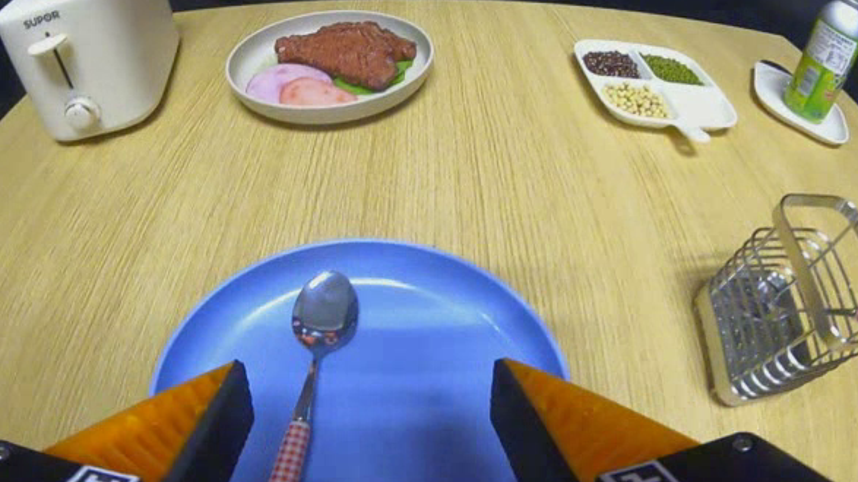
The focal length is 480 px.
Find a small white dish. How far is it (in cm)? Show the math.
Location: (252, 57)
Endpoints: (225, 67), (429, 67)
Size in the image = 429 - 225 = 204 px
Actual size ≈ 19.6 cm
Depth = focal length * actual size / size in the image = 480 * 19.6 / 204 = 46.1 cm
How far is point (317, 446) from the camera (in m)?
0.198
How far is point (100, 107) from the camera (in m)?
0.371
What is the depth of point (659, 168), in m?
0.334
